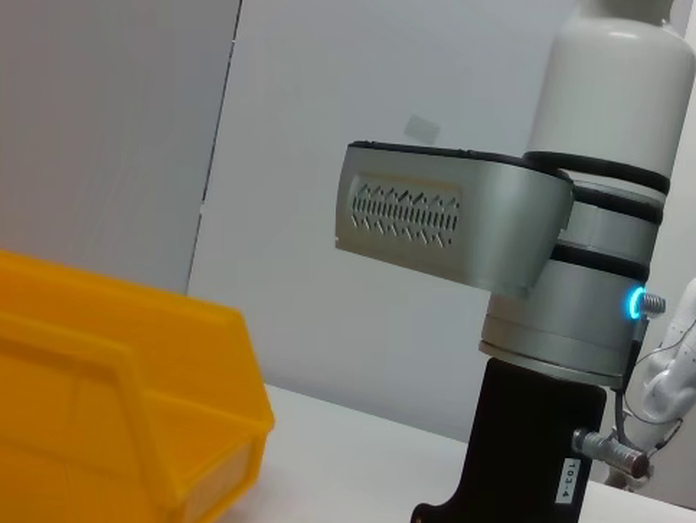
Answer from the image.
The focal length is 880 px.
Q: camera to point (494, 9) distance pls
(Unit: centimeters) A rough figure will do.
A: ~78 centimeters
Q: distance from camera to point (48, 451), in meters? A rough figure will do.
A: ~0.41 meters
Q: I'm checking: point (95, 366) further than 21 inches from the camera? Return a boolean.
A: False
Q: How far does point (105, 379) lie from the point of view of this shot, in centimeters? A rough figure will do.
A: ~40 centimeters
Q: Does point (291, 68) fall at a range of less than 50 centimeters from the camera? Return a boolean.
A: False
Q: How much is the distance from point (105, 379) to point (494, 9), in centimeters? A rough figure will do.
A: ~53 centimeters
